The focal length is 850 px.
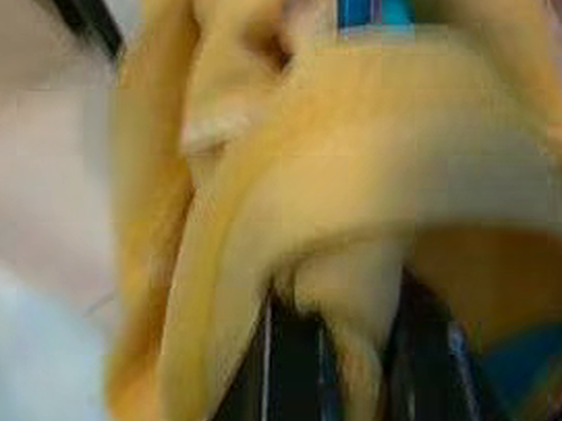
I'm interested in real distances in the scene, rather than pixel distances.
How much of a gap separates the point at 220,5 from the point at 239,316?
60 millimetres

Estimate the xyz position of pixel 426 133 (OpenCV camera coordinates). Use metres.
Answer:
(0.015, -0.008, 0.088)

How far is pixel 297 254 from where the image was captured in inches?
3.35

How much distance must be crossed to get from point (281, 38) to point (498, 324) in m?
0.054

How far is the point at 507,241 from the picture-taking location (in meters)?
0.092

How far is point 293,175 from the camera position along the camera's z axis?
0.290 feet

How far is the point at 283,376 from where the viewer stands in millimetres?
79

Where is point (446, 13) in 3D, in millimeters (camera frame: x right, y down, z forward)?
(27, -32, 135)

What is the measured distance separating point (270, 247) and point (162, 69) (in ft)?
0.220

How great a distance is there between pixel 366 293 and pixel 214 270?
0.022 metres

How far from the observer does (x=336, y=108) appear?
0.299 ft

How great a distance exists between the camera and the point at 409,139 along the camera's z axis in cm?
8.8

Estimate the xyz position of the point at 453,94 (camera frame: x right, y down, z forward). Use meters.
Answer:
(0.019, -0.013, 0.092)

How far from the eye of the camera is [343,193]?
3.33 inches

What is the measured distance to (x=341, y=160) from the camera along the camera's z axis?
0.087m

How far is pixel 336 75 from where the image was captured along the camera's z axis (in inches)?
3.71
